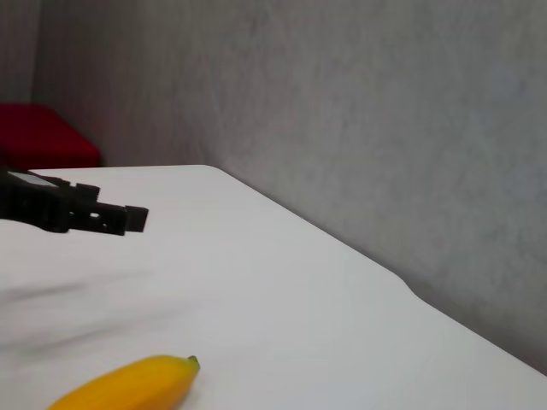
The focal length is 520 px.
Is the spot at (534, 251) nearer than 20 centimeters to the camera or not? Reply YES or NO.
NO
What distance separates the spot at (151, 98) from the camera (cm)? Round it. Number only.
104
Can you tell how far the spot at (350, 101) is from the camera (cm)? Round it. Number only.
70
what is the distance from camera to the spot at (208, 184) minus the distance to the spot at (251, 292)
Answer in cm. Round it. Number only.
28
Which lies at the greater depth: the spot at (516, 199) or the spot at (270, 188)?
spot at (270, 188)
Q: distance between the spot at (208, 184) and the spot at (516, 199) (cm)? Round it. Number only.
44
